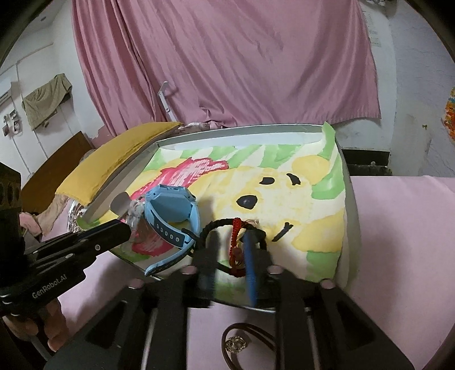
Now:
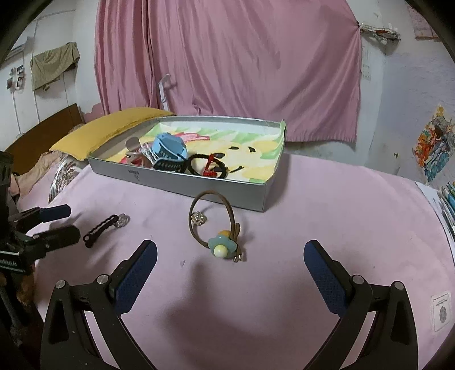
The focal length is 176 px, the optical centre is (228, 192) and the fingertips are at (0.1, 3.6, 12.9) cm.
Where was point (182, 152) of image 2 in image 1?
[191, 215]
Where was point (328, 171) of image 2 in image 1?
[402, 199]
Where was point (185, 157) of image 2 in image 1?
[195, 232]
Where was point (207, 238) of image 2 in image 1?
out of view
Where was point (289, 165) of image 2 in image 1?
[355, 199]
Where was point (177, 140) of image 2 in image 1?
[178, 195]
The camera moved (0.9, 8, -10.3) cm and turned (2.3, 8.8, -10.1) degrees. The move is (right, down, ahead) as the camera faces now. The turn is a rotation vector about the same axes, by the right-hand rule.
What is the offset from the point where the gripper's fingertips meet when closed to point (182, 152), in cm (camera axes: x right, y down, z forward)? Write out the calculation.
Same point in image 1: (191, 215)
Lens distortion: small
Without the rotation = (191, 215) rotated by (-2.3, -8.8, 10.1) degrees = (157, 214)
Parallax in y = 214 - 152 = 62 px
Pixels from centre = 214 - 192 = 22 px
Depth = (focal length * move down - pixels from centre * move ahead) / parallax = (176 * 8 - 22 * (-10.3)) / 62 = (1408 - (-226.6)) / 62 = 1634.6 / 62 = 26.4 cm
Right of the camera ≈ -7.2 cm
Down from the camera ≈ -6.2 cm
From the fingertips = (right, down, depth) - fingertips = (-7.2, -6.2, 26.4) - (0.1, 3.6, 12.9) = (-7.3, -9.8, 13.5) cm
Is that point where the fingertips would close? no
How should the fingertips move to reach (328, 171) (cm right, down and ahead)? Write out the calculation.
Same point in image 1: (402, 199)
Lens distortion: too large to triangulate
Depth ≈ 25.1 cm
Right of the camera ≈ 16.2 cm
Down from the camera ≈ -3.3 cm
From the fingertips = (right, down, depth) - fingertips = (16.2, -3.3, 25.1) - (0.1, 3.6, 12.9) = (16.1, -6.9, 12.2) cm
Is that point where the fingertips would close? no
